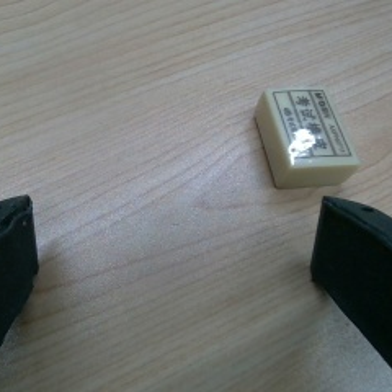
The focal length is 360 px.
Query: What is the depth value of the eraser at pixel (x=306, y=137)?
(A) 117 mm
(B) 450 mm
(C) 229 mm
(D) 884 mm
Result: A
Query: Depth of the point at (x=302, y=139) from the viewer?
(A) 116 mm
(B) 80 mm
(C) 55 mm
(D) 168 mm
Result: A
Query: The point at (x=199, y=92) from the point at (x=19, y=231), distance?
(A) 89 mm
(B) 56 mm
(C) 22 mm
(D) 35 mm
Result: A
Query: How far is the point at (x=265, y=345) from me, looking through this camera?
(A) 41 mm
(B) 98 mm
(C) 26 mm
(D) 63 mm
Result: B
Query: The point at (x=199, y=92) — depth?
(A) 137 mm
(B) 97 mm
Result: A
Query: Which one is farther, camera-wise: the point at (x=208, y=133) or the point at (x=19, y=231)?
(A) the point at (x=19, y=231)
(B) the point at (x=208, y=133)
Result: B
